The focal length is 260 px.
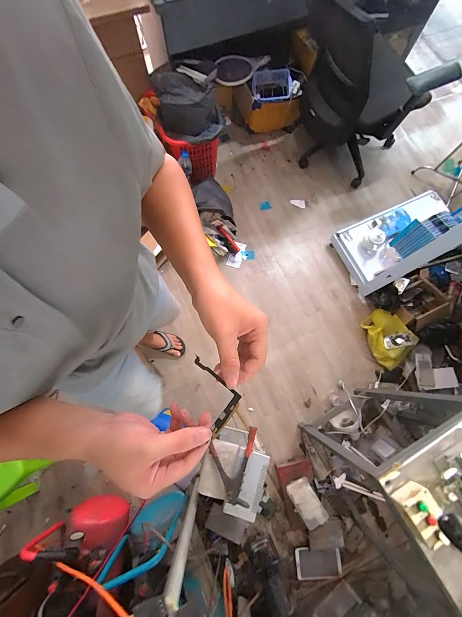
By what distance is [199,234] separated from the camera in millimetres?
364

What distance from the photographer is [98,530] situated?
93.7cm

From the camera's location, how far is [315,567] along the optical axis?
3.775 ft

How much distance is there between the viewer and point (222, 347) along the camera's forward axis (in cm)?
29.9

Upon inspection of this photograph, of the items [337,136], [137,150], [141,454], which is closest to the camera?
[137,150]

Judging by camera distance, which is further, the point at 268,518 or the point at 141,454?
the point at 268,518

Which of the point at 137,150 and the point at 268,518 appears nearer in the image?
the point at 137,150

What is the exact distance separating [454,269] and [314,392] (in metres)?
1.089

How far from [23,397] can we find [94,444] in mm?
131

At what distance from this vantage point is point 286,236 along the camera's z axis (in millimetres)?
1578

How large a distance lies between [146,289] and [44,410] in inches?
12.27

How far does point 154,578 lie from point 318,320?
1.274 metres

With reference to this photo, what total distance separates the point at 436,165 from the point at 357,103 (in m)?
0.834

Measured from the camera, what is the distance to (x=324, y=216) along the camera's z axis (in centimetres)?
161.1

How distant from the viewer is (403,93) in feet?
3.795

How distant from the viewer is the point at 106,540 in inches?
36.25

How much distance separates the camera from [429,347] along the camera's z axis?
1.361 metres

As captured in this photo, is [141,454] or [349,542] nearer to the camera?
[141,454]

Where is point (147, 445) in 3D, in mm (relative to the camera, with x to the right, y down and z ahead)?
(-90, 147, 276)

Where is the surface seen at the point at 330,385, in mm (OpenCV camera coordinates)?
(529, 410, 1362)

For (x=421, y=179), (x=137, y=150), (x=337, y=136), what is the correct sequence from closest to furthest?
(x=137, y=150) < (x=337, y=136) < (x=421, y=179)

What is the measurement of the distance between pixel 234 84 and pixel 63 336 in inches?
75.21

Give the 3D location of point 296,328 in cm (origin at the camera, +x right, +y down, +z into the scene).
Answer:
(37.6, 11.8, 147.5)
